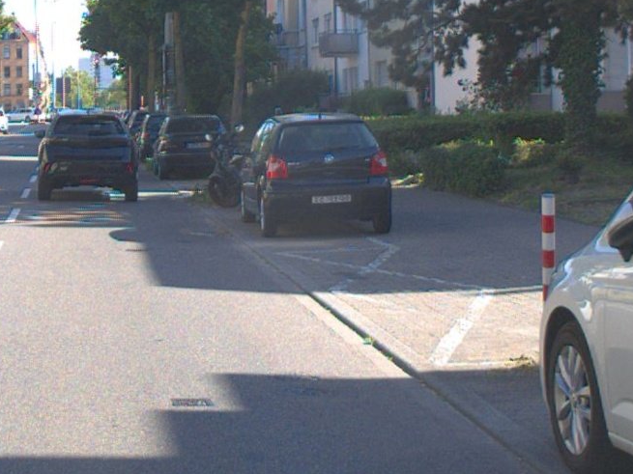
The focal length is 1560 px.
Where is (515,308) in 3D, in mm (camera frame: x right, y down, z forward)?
(1496, 506, 12304)

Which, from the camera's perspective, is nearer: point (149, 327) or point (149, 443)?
point (149, 443)

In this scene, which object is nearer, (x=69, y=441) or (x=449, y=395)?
(x=69, y=441)

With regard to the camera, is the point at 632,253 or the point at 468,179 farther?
the point at 468,179

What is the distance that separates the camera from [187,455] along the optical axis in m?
7.23

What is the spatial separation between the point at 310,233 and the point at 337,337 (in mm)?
8613

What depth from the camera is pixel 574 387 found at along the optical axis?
23.4ft

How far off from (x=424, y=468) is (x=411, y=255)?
31.0 feet

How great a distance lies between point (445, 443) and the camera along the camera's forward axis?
301 inches

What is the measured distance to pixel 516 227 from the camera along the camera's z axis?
63.6 ft

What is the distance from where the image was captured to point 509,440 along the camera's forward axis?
7743 mm

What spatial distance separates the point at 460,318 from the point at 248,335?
1.81 meters

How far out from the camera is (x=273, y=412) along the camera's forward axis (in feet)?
27.1

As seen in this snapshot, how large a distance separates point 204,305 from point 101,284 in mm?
1729

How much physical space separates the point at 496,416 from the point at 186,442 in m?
1.72

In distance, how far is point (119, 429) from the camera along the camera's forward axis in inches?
305

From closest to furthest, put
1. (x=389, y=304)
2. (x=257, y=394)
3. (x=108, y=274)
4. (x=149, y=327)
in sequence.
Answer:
(x=257, y=394)
(x=149, y=327)
(x=389, y=304)
(x=108, y=274)

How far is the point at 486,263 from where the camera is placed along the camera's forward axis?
51.2ft

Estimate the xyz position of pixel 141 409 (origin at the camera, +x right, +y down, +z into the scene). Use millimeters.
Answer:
(-910, 858, 8151)

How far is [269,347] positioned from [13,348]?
1684mm

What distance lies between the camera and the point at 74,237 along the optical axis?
61.6 feet

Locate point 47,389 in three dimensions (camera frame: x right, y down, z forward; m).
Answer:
(-1.49, 0.82, 8.67)

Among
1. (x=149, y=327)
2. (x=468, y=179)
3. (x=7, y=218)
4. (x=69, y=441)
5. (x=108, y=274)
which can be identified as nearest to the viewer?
(x=69, y=441)
